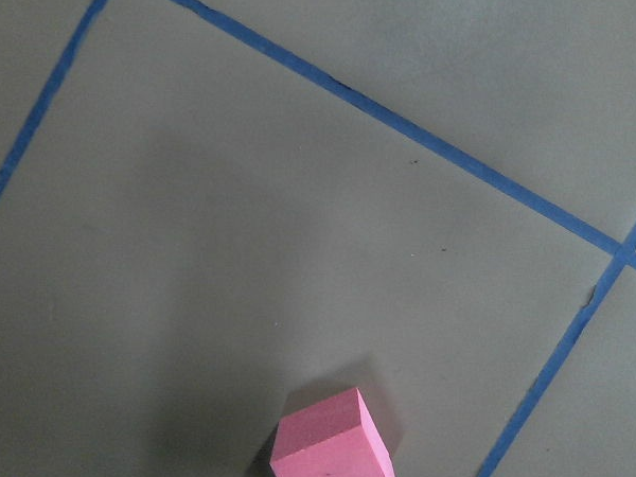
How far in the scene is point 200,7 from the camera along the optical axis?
0.313 m

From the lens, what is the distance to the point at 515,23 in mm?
312

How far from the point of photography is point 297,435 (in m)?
0.285

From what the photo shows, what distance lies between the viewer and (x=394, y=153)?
315 mm

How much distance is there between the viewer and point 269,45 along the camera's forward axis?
313 millimetres

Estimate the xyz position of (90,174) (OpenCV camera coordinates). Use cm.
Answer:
(-14.7, -4.2, 31.8)

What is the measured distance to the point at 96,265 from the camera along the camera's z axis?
319mm

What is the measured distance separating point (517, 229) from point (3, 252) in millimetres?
334

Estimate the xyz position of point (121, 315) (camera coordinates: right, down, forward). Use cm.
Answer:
(-12.8, 5.0, 32.0)

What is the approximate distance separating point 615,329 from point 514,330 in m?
0.066

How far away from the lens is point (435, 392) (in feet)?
1.052

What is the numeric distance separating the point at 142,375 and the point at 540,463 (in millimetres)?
267

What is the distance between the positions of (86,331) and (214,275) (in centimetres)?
9.2

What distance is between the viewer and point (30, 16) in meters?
0.315

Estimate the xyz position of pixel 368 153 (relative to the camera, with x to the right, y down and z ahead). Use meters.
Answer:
(0.032, -0.055, 0.315)

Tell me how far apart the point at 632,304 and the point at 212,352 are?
275 mm

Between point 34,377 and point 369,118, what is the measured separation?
27.7 cm

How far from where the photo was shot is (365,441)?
0.265 m
